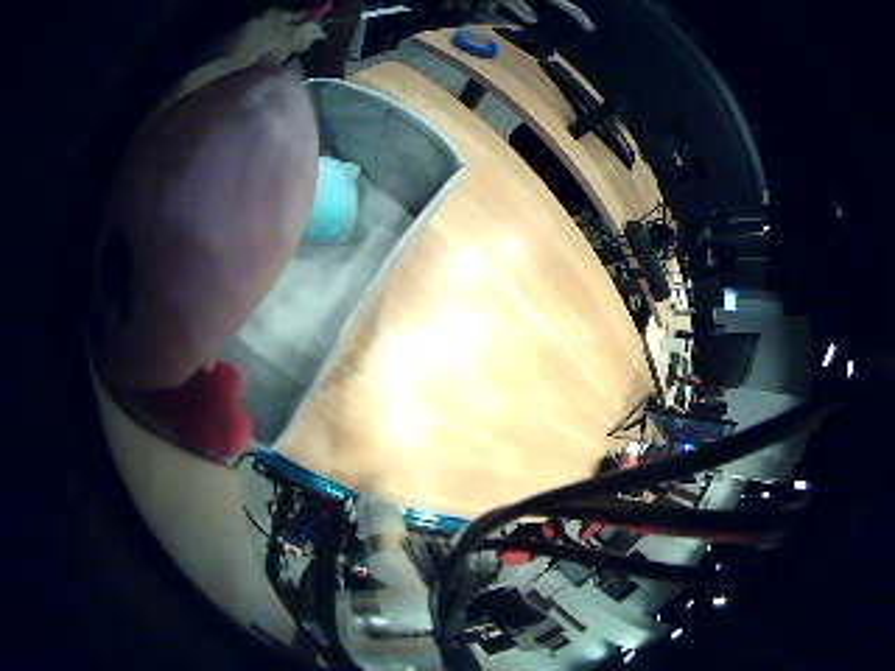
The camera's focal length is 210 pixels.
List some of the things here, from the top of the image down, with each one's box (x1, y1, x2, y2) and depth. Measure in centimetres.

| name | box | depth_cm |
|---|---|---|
| gray storage bin | [224, 78, 461, 445] | 23.3 |
| cyan cylinder | [302, 157, 361, 243] | 20.2 |

